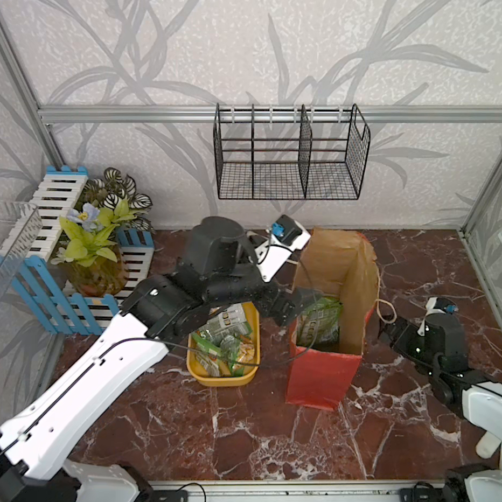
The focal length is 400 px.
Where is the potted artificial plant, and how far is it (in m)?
(93, 250), 0.851 m
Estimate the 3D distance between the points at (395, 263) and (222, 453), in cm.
70.2
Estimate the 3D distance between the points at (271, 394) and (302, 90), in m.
0.716
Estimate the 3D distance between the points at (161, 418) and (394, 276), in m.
0.716
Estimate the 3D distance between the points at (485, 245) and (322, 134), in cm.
62.1
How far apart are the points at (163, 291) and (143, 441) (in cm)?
51.8
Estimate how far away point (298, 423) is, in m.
0.864
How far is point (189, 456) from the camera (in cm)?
82.0
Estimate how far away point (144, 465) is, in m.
0.809
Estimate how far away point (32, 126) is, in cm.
96.2
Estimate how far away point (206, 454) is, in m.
0.821
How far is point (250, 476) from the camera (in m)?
0.796
